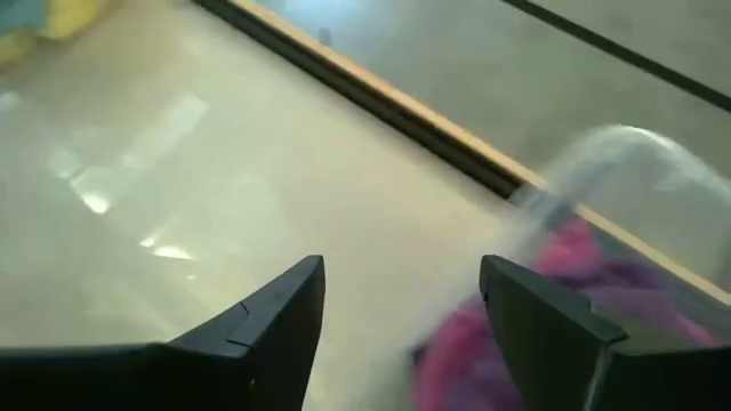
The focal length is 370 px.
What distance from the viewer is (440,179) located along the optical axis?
362 mm

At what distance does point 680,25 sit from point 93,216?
179.3 cm

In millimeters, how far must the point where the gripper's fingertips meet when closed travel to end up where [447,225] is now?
244

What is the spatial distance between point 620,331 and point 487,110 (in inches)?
47.21

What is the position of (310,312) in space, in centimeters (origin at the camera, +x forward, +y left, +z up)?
(8.7, 1.4, -2.5)

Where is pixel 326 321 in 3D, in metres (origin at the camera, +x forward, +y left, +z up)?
(0.317, 0.039, -0.097)

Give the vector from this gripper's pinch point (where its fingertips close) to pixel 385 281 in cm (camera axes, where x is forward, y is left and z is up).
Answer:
(21.9, -0.2, -4.7)

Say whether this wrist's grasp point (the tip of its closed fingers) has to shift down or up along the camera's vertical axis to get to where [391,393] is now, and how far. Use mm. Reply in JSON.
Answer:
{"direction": "down", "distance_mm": 130}

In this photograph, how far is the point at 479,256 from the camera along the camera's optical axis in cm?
33.5

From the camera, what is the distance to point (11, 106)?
39.5 centimetres

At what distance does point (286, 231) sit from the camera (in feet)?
1.132

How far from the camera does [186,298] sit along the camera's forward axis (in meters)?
0.324

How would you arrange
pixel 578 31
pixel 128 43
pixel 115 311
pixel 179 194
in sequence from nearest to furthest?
pixel 115 311, pixel 179 194, pixel 128 43, pixel 578 31

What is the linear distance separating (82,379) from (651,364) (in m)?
0.068

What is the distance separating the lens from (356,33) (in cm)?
126.2

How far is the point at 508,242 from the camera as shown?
338 millimetres

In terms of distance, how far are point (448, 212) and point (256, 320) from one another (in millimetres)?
298

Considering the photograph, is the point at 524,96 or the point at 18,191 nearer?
the point at 18,191

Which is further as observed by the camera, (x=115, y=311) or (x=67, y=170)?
(x=67, y=170)

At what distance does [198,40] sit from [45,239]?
0.849 ft

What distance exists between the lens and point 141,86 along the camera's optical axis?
1.324 ft

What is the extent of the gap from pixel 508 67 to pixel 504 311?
1.308 meters

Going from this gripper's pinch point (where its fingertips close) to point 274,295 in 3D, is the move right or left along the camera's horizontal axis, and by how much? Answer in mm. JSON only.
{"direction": "left", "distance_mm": 31}

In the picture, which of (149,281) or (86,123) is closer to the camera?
(149,281)

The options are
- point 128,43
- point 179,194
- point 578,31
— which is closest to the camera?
point 179,194

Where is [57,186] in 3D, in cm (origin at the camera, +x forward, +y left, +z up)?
(36.1, 30.8, 2.1)

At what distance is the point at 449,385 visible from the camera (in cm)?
28.9
